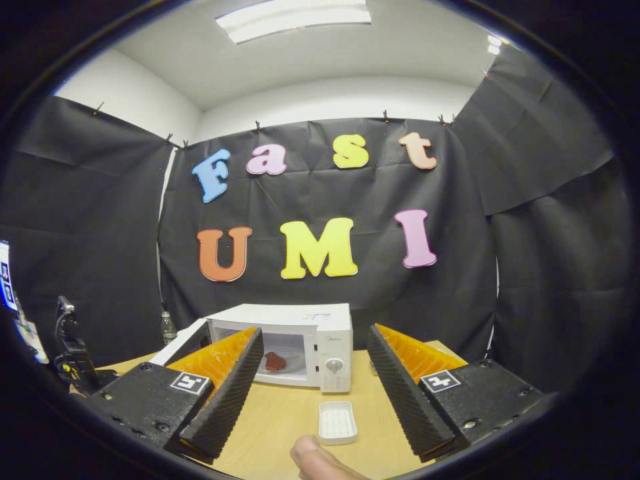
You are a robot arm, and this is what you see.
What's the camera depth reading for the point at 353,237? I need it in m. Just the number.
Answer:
0.985
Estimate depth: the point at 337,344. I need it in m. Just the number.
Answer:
0.445
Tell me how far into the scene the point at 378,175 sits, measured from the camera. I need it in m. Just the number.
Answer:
1.022
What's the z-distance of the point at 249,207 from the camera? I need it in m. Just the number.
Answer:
1.037
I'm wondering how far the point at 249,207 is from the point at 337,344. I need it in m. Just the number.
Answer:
0.857
